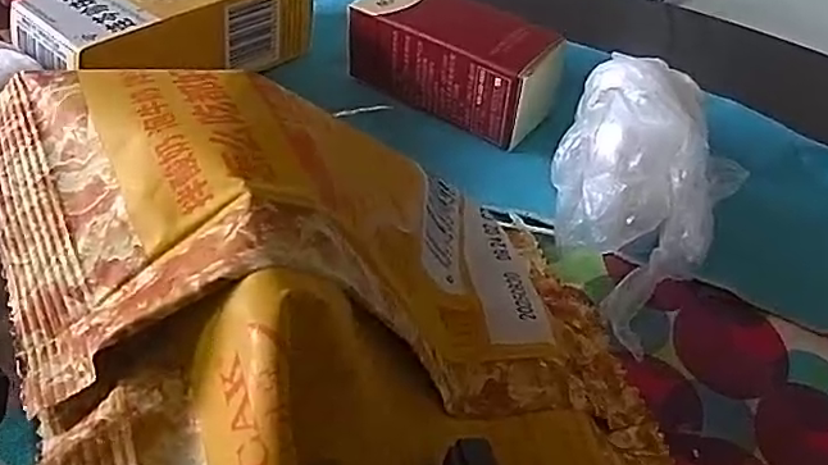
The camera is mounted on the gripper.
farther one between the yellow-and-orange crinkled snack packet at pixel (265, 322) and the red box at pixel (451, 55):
red box
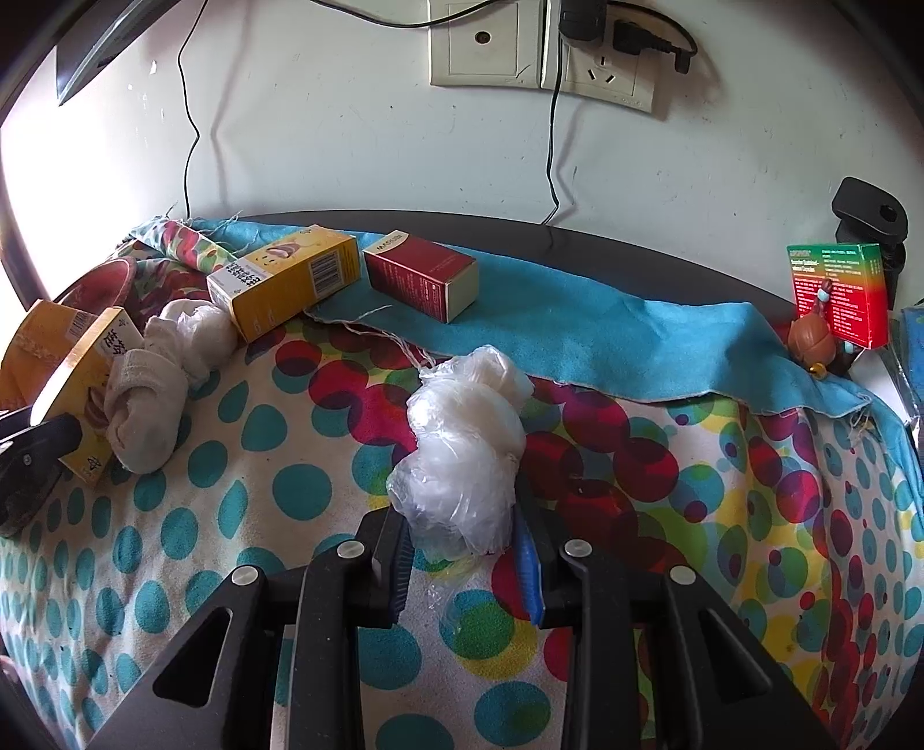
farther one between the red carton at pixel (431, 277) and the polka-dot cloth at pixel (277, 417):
red carton
